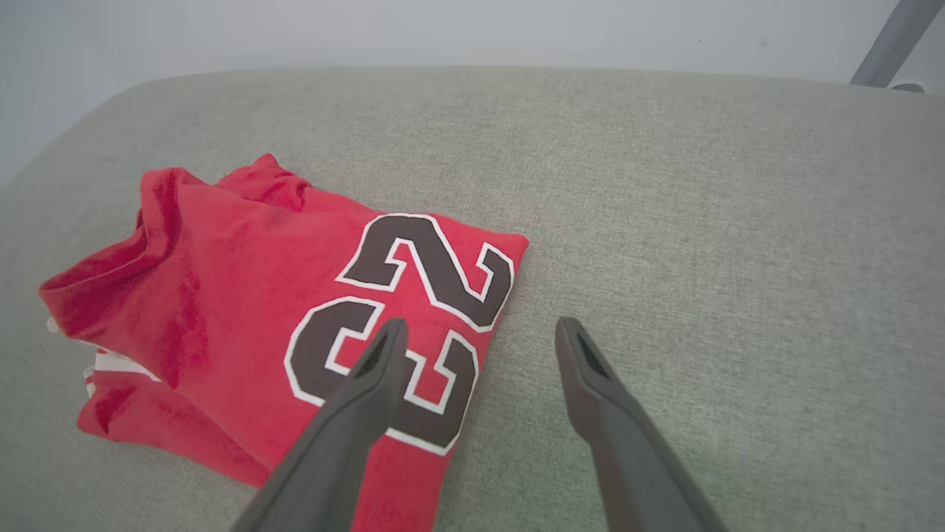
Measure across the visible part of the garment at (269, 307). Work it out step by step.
Actual size ≈ 15.7 cm
Opposite edges: (214, 469), (311, 186)
Size in pixels = √((311 − 214)² + (469 − 186)²) = 299 px
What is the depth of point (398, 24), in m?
0.493
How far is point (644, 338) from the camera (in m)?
0.169
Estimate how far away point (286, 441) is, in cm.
13.3
